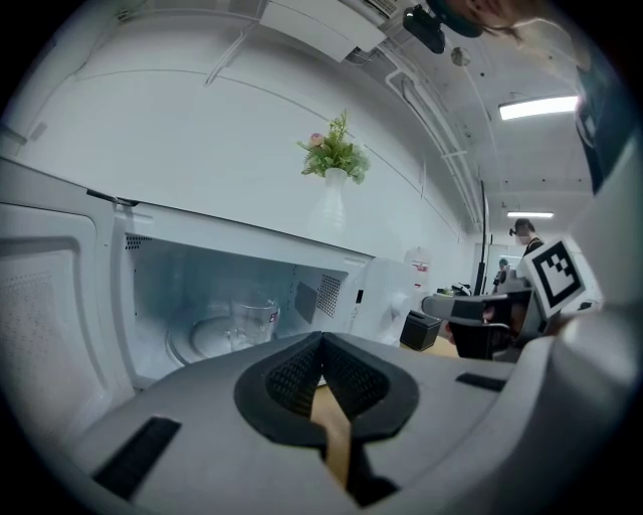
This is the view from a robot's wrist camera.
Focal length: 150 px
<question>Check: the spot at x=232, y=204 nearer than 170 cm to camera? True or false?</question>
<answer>true</answer>
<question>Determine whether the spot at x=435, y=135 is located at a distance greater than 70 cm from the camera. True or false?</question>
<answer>true</answer>
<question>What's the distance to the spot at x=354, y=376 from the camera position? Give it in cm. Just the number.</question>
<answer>7.1</answer>
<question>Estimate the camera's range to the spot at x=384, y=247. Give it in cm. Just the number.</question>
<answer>151.5</answer>
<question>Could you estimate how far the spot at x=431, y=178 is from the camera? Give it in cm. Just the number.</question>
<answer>207.1</answer>
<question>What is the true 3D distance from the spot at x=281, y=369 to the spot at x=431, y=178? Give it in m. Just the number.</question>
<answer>3.106</answer>
